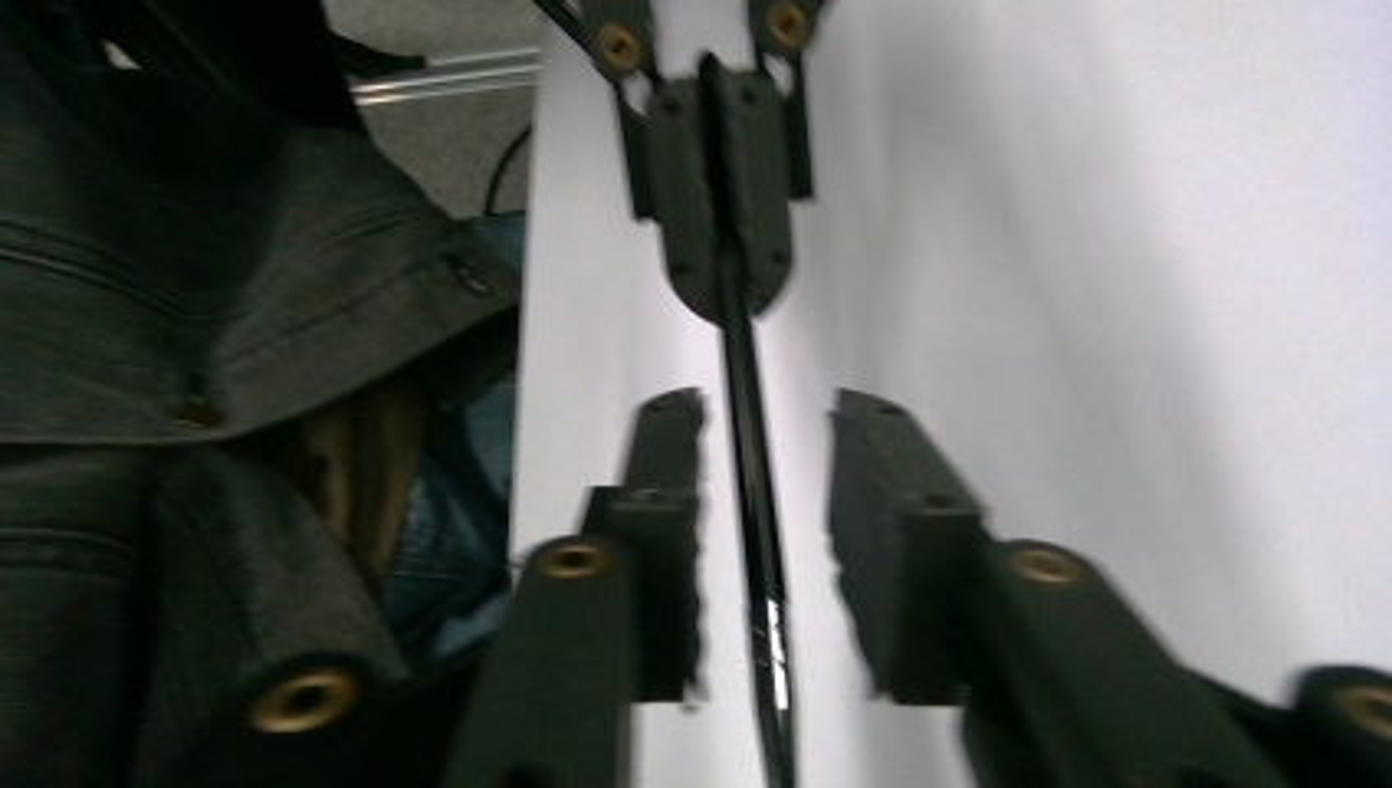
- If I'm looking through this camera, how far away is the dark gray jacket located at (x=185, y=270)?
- 10.1 inches.
